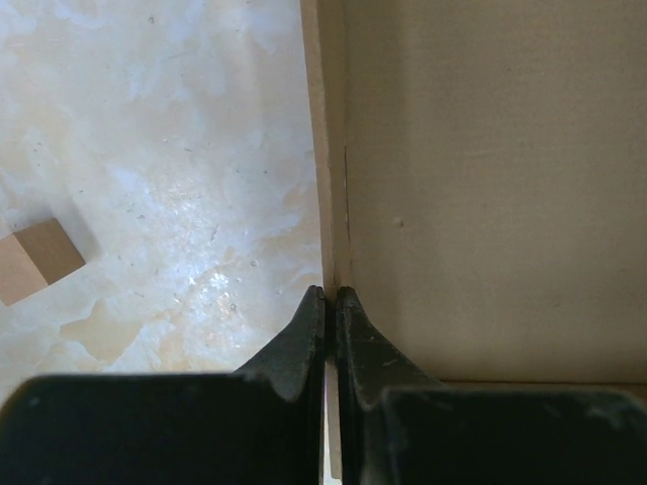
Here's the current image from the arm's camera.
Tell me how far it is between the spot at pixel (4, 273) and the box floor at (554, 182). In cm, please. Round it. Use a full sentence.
distance from the spot at pixel (4, 273) to the box floor at (554, 182) is roughly 23 cm
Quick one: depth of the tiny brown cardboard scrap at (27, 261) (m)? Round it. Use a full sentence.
Seen from the camera, the tiny brown cardboard scrap at (27, 261) lies at a depth of 0.18 m.
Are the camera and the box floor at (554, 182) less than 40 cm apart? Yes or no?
Yes.
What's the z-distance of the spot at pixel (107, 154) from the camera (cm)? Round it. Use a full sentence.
The camera sees the spot at pixel (107, 154) at a depth of 19 cm.
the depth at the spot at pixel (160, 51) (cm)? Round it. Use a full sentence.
Seen from the camera, the spot at pixel (160, 51) lies at a depth of 17 cm.
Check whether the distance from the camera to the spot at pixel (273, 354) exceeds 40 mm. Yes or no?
Yes.
